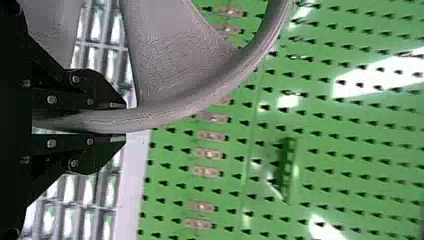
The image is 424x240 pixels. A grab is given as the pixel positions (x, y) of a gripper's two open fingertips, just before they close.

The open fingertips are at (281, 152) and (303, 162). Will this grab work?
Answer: Yes

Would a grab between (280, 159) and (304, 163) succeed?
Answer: Yes

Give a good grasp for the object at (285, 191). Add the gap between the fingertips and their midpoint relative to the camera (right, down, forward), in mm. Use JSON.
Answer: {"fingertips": [[277, 173], [304, 165]], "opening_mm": 71, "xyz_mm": [197, 120, 548]}

